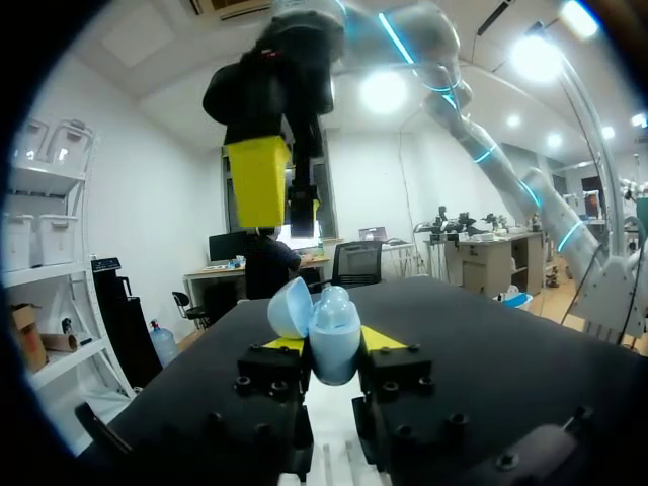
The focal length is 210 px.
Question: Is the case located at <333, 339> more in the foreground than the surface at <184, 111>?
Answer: yes

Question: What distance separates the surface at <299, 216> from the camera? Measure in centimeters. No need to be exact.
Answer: 18 cm

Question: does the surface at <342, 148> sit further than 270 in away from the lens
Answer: no

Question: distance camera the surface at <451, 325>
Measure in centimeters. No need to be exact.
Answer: 32 cm

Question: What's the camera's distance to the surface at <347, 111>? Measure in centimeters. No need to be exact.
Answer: 229 cm

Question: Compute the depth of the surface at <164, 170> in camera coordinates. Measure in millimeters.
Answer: 1704 mm

